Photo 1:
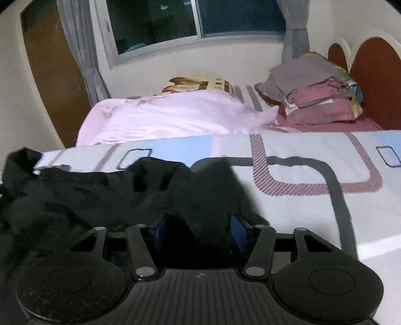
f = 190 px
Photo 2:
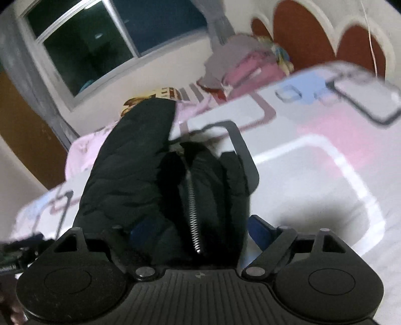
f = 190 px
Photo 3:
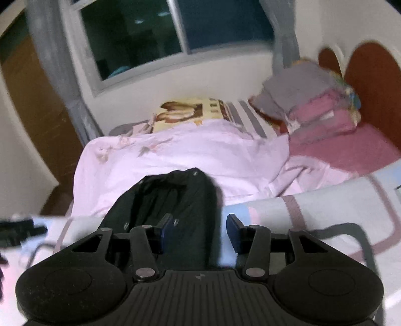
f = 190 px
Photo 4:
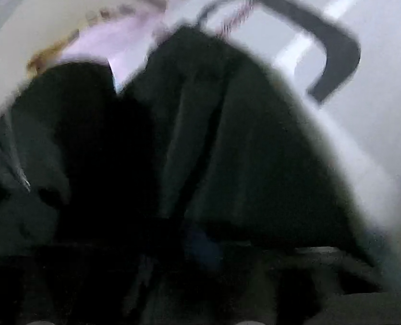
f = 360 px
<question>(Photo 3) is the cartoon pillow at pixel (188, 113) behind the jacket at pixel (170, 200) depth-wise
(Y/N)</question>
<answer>Y</answer>
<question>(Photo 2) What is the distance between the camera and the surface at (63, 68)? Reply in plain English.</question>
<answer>The camera depth at the surface at (63, 68) is 50.6 in.</answer>
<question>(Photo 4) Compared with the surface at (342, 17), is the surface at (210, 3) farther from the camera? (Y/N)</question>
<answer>Y</answer>
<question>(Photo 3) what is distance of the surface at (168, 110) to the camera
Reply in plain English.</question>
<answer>As far as I can tell, the surface at (168, 110) is 47.6 in from the camera.</answer>
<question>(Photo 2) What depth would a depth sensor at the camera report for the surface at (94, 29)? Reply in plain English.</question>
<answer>As far as I can tell, the surface at (94, 29) is 45.3 in from the camera.</answer>
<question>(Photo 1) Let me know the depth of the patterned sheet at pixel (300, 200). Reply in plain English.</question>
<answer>The z-distance from the camera to the patterned sheet at pixel (300, 200) is 8.9 in.</answer>
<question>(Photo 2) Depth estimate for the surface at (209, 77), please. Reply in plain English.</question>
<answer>As far as I can tell, the surface at (209, 77) is 55.5 in from the camera.</answer>
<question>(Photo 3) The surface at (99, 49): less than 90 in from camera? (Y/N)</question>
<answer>Y</answer>
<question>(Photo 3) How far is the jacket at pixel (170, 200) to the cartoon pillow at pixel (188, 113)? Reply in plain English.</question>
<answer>Measured point to point, the jacket at pixel (170, 200) and the cartoon pillow at pixel (188, 113) are 34.9 in apart.</answer>
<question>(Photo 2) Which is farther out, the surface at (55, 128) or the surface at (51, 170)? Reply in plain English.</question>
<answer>Between the surface at (55, 128) and the surface at (51, 170), the one lying at greater depth is the surface at (51, 170).</answer>
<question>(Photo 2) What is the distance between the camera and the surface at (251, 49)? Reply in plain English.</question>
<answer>The surface at (251, 49) is at a depth of 41.1 in.</answer>
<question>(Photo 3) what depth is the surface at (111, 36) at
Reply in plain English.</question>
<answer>The distance from the camera to the surface at (111, 36) comes out to 44.1 in.</answer>
